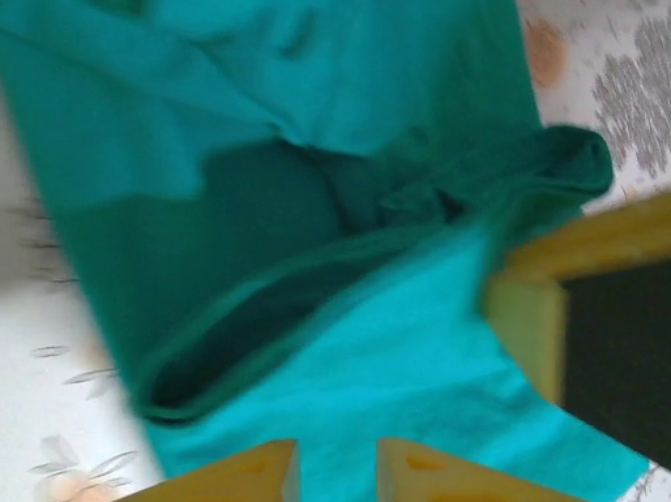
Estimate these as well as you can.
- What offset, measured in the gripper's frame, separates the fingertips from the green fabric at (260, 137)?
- 23 mm left, 42 mm up, 85 mm forward.
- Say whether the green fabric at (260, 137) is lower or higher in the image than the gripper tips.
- Higher.
